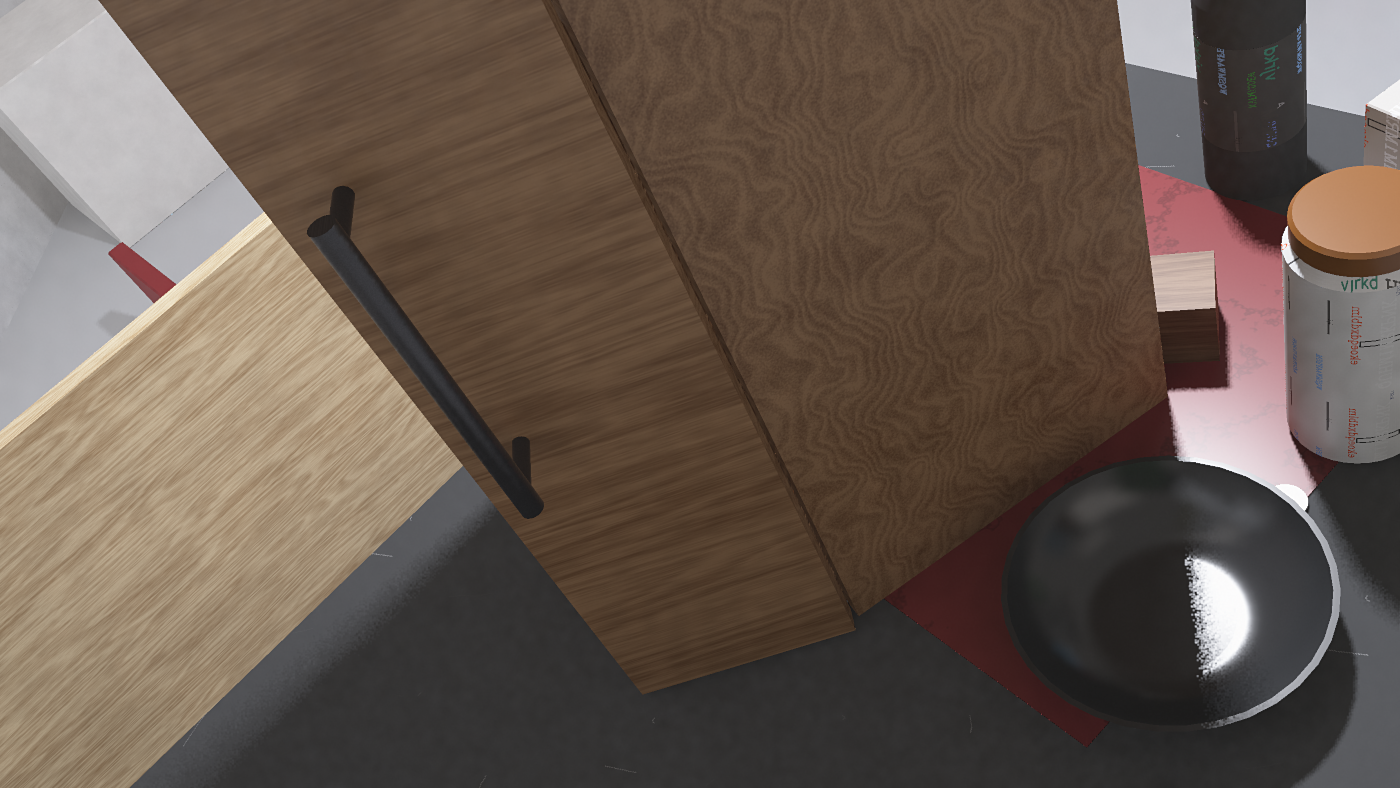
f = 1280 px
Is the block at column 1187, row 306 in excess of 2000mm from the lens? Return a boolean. False
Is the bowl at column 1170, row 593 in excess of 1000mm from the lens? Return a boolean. False
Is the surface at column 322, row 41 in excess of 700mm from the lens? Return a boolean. False
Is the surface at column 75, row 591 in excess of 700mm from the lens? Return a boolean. True
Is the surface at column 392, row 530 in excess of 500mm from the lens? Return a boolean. True
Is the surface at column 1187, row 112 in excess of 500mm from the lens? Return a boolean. True
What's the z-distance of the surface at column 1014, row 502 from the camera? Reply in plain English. The depth of the surface at column 1014, row 502 is 713mm.
